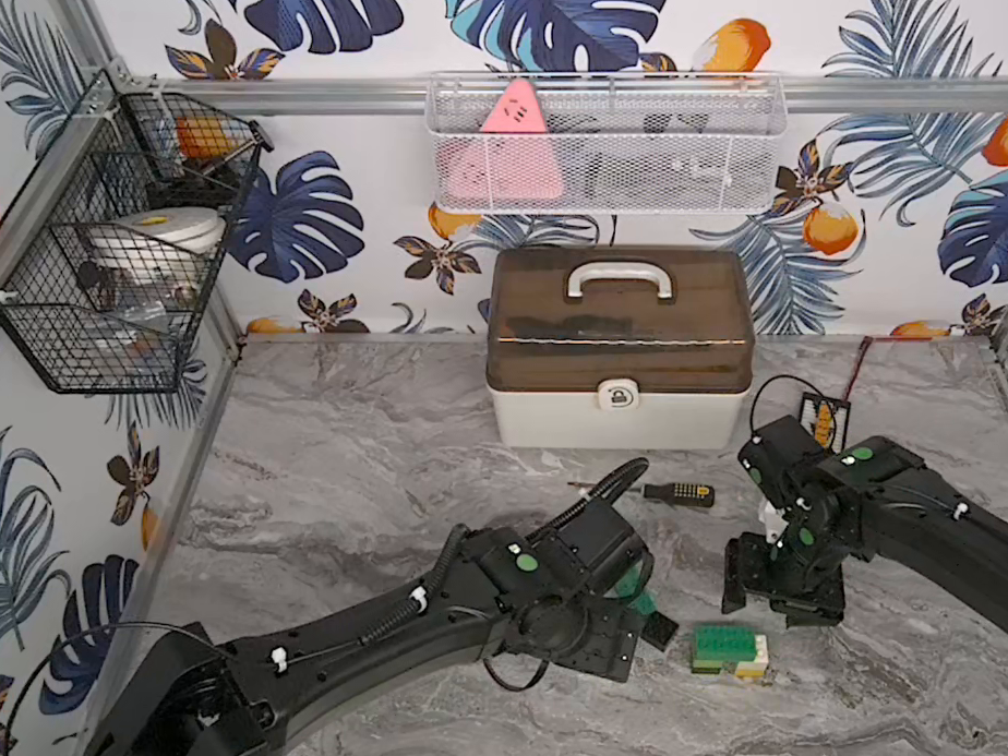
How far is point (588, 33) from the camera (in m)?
0.91
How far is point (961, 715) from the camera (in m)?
0.88
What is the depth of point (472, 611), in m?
0.54
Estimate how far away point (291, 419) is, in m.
1.15
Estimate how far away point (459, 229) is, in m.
1.13
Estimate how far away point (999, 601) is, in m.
0.52
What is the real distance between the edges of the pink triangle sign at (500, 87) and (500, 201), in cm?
12.2
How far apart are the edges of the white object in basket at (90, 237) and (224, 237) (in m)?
0.12
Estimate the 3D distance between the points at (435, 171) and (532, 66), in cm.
16.5
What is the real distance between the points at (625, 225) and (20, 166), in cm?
68.9
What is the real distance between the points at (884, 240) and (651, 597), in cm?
59.6
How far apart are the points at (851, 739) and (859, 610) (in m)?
0.15
